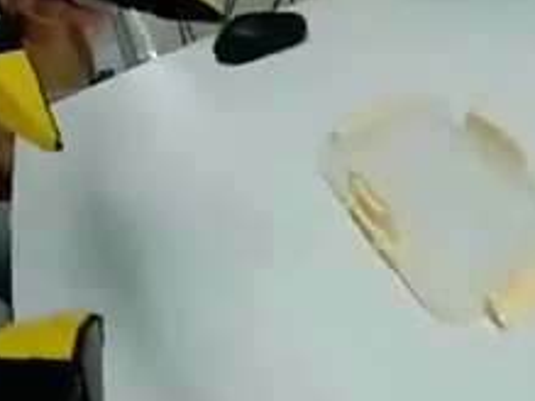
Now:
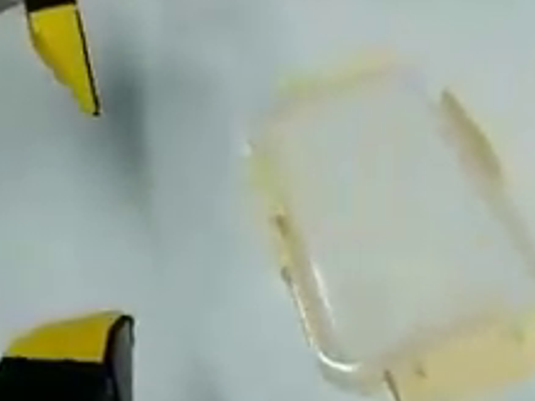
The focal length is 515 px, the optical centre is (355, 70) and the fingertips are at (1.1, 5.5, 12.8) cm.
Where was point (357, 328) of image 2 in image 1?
[448, 282]
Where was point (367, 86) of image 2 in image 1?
[404, 120]
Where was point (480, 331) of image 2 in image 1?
out of view
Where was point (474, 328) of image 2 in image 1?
[533, 267]
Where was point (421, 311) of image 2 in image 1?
[491, 262]
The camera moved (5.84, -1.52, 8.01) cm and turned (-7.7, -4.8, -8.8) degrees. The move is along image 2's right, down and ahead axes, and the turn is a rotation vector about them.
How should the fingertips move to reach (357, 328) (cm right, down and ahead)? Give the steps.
Same point in image 1: (448, 282)
Lens distortion: large, but it has little effect on this depth
Without the rotation = (448, 282) rotated by (7.7, 4.8, 8.8) degrees = (460, 222)
Shift in y = 222 − 328 = -106 px
Pixels from centre = 222 − 70 = 152 px
Depth = (focal length × move down − pixels from centre × move ahead) / shift = (515 × (-1.52) − 152 × 8.01) / (-106) = (-782.8 − 1217.52) / (-106) = -2000.32 / (-106) = 18.9 cm
Right of the camera ≈ 0.1 cm
Down from the camera ≈ 10.4 cm
Offset = (right, down, depth) − fingertips = (0.1, 10.4, 18.9) − (1.1, 5.5, 12.8) = (-1.0, 4.9, 6.1) cm
Between the fingers? no
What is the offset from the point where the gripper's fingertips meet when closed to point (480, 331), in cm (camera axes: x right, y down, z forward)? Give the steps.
Same point in image 1: out of view, so can't triangulate
Depth ≈ 18.7 cm
Right of the camera ≈ 5.1 cm
Down from the camera ≈ 10.7 cm
Offset = (right, down, depth) − fingertips = (5.1, 10.7, 18.7) − (1.1, 5.5, 12.8) = (4.0, 5.2, 5.9) cm
Between the fingers? no
